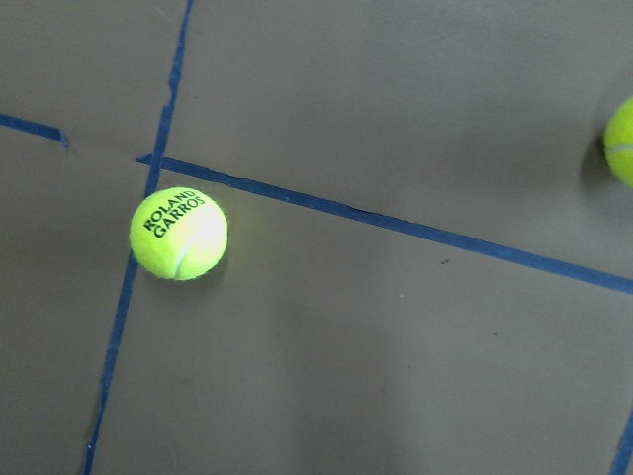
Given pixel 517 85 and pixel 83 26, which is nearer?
pixel 517 85

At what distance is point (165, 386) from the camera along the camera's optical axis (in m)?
0.384

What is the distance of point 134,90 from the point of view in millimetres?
375

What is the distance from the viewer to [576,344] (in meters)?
0.333

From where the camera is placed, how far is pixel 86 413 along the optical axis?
39.7 cm

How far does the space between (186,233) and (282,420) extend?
0.173 metres

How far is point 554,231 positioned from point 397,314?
12.9 cm

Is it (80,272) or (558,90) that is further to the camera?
(80,272)

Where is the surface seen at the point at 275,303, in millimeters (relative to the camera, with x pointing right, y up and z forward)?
(-34, -54, 366)

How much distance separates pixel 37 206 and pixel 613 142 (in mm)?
444

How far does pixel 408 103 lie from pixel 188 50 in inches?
7.10

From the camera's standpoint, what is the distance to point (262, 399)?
371mm

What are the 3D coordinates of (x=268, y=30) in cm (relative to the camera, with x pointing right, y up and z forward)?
(-3.8, 16.0, 35.6)

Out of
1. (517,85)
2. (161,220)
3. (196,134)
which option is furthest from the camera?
(196,134)

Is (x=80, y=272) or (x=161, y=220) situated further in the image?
(x=80, y=272)

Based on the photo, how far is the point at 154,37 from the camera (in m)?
0.370

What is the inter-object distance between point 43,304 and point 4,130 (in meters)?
0.155

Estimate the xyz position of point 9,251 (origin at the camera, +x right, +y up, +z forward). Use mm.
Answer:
(-271, -14, 401)

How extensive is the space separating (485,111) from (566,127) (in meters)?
0.057

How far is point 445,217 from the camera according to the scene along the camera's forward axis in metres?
0.342

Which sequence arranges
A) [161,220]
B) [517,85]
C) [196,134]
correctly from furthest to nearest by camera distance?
[196,134] → [517,85] → [161,220]

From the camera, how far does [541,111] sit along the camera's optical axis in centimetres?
32.8

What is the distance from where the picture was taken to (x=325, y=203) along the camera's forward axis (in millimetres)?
355
